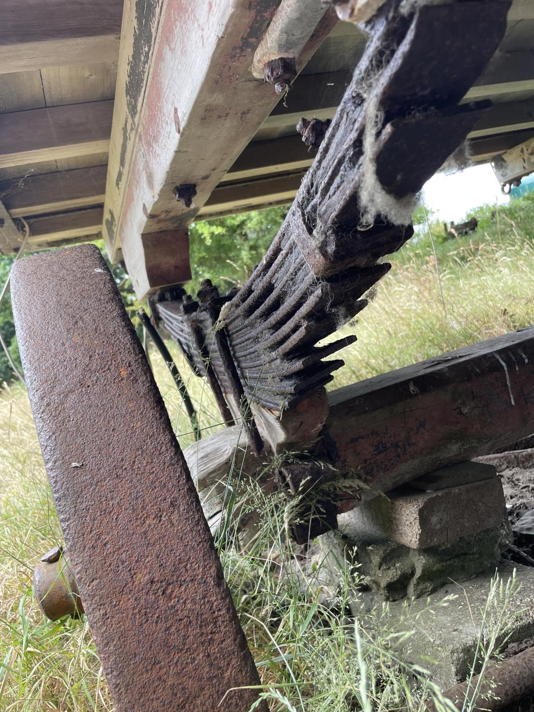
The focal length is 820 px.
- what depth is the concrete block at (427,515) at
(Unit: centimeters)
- 119.4 cm
